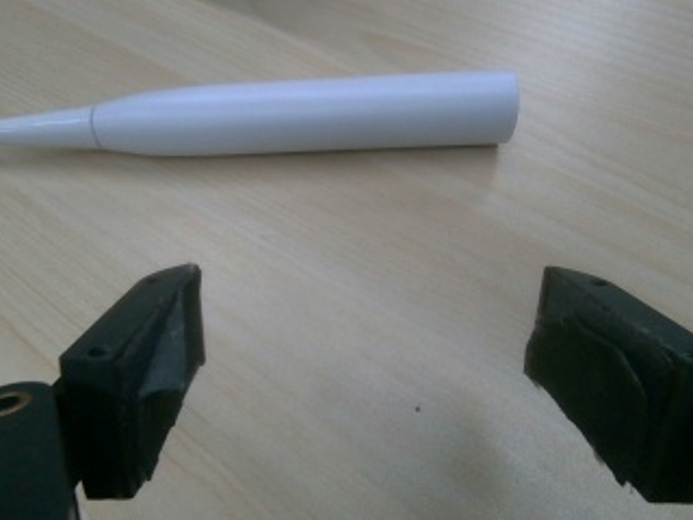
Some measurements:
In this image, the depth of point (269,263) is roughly 15.6 centimetres.
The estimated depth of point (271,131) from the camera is 16.5 centimetres.
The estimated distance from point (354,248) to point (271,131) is 5.1 centimetres.
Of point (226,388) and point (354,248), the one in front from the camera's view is point (226,388).
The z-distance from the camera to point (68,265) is 15.5 centimetres.
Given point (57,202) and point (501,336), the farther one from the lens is point (57,202).
